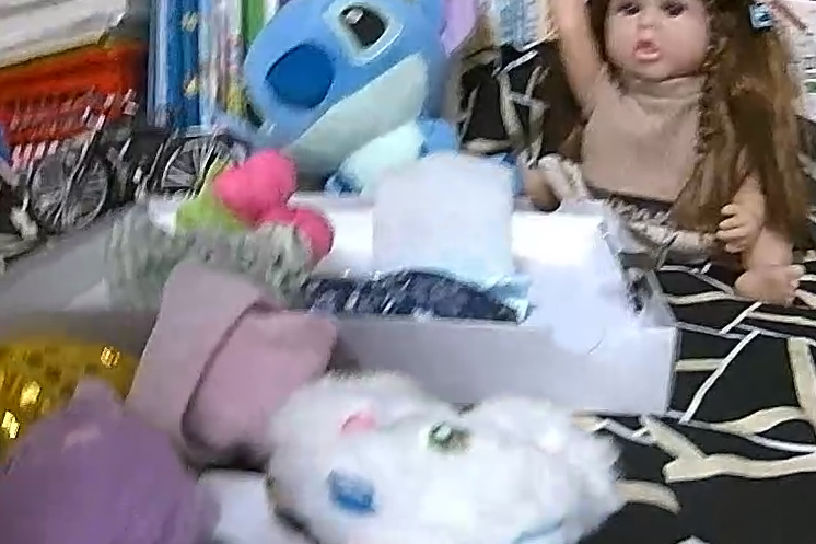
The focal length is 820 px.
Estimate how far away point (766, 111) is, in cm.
43.3
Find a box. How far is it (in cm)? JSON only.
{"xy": [587, 349], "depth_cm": 28.9}
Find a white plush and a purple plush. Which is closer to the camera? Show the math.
White plush: pixel (381, 467), depth: about 19.9 cm
Purple plush: pixel (95, 507), depth: about 16.2 cm
Depths: 16.2 < 19.9
Closer: purple plush
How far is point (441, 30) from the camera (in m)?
0.52
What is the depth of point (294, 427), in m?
0.22
